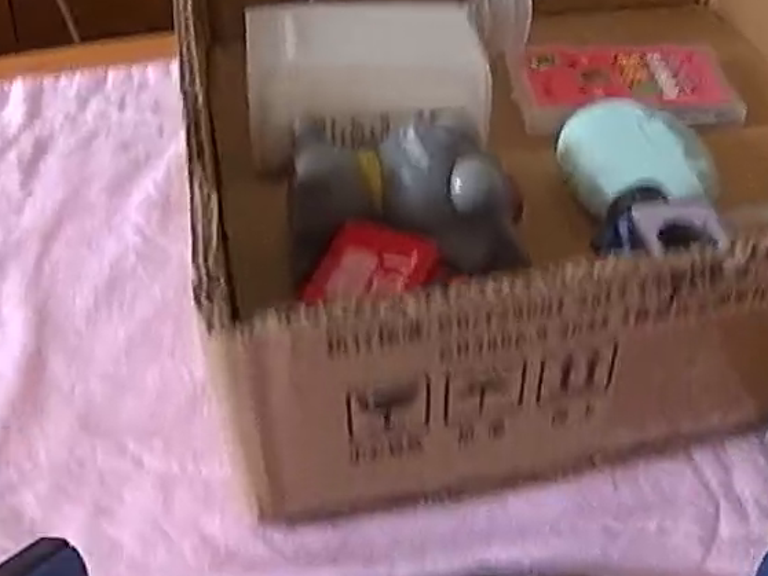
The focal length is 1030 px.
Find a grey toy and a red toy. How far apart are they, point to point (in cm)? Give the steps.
Grey toy: at (421, 189), depth ≈ 29.3 cm
Red toy: at (366, 264), depth ≈ 28.4 cm
Gap across the image ≈ 2.7 cm
Depth gap = 29.3 - 28.4 = 0.9 cm
Distance = sqrt(gap across the image^2 + depth gap^2) = sqrt(2.7^2 + 0.9^2) = 2.8 cm
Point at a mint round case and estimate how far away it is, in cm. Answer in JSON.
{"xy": [635, 154], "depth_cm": 33.1}
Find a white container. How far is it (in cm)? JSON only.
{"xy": [366, 58], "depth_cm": 33.9}
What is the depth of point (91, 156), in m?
0.392
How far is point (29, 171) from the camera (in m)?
0.385
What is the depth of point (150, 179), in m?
0.381
